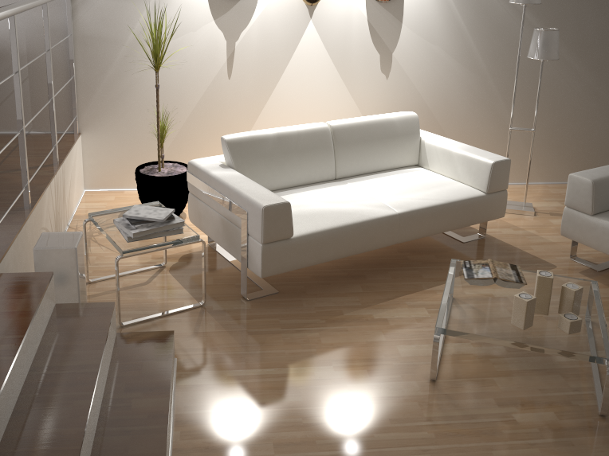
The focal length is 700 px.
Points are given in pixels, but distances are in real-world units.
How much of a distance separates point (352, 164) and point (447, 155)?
0.63 metres

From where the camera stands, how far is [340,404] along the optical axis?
117 inches

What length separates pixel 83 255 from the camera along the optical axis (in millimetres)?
3297

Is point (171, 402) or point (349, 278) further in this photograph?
point (349, 278)

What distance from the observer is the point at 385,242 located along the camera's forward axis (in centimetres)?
394

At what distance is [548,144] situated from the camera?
558cm

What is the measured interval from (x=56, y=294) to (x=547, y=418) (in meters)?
2.16

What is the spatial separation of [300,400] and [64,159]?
2.40 meters

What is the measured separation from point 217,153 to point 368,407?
9.05 ft

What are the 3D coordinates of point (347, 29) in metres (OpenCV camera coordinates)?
(0.32, -1.45, 5.00)

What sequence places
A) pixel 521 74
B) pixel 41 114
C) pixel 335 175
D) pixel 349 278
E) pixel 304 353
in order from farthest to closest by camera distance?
pixel 521 74 > pixel 41 114 > pixel 335 175 > pixel 349 278 > pixel 304 353

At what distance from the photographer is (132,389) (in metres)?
2.74

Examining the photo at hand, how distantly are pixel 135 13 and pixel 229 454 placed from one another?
324 centimetres

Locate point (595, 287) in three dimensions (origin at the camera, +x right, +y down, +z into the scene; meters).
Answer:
(1.39, 0.28, 3.47)

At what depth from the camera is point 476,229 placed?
4.75m

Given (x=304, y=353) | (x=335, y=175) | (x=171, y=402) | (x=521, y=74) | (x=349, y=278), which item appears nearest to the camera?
(x=171, y=402)

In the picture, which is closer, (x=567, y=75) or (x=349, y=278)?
(x=349, y=278)

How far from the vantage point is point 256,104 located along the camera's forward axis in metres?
5.12

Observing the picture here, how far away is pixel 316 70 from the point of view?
5082 millimetres

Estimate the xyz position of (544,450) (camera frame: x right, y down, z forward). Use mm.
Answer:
(892, 824, 2765)

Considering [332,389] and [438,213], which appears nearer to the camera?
[332,389]

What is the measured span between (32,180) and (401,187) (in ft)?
7.19

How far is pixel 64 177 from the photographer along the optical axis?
4415mm
